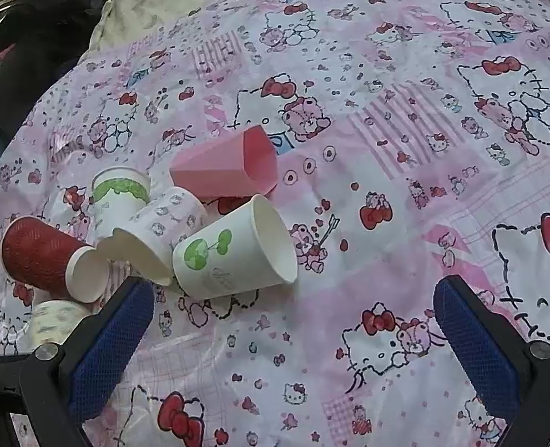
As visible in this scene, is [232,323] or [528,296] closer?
[528,296]

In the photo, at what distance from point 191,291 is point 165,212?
72 millimetres

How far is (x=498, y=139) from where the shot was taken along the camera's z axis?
243 mm

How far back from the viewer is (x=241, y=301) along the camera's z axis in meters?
0.277

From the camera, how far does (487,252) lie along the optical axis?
20.8cm

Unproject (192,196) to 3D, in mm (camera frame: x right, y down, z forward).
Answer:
(-75, -23, 305)

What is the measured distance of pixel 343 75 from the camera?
36.2cm

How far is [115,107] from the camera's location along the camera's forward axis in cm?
53.3

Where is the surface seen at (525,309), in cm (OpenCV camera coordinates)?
(16.0, 6.2, 17.4)

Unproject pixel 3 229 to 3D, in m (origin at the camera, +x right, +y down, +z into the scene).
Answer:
(-0.468, 0.028, 0.451)

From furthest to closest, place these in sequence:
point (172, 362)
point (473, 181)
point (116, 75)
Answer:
point (116, 75) → point (172, 362) → point (473, 181)

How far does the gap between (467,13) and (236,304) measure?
1.512 ft

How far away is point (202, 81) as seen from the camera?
0.473m

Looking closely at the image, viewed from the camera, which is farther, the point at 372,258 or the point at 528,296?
the point at 372,258

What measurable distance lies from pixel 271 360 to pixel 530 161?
0.262m

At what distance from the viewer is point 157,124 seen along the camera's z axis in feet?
1.534

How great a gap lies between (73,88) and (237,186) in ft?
1.870

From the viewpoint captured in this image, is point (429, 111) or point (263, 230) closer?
point (263, 230)

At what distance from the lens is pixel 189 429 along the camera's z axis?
223 mm

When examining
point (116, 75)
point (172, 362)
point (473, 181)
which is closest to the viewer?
point (473, 181)

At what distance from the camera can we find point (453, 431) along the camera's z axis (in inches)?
6.29

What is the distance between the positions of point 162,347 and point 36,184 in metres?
0.423

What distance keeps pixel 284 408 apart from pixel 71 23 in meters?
1.278
